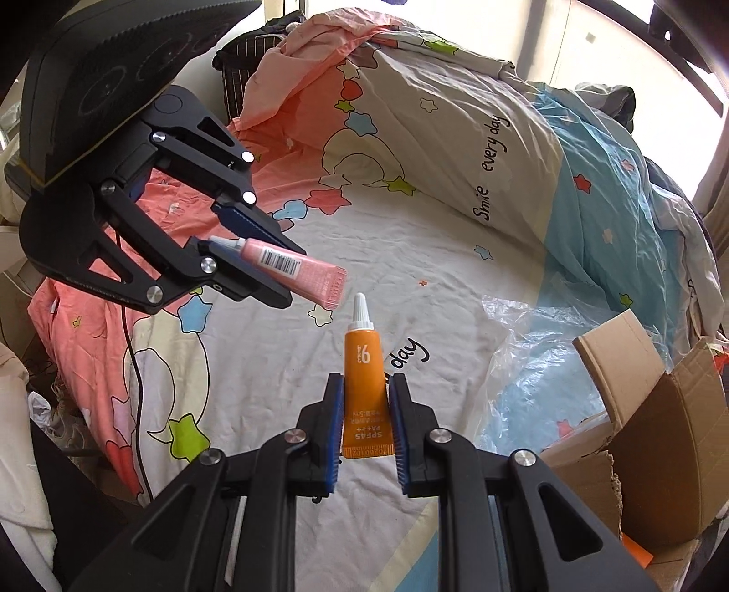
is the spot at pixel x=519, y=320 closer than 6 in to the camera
no
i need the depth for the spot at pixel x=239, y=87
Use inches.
approx. 28.0 in
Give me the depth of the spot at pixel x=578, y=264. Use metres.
approx. 0.369 m
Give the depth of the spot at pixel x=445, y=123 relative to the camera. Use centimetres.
approx. 38.1 cm
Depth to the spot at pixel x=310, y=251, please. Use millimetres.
approx. 389 mm
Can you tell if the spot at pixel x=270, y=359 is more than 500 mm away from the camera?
no
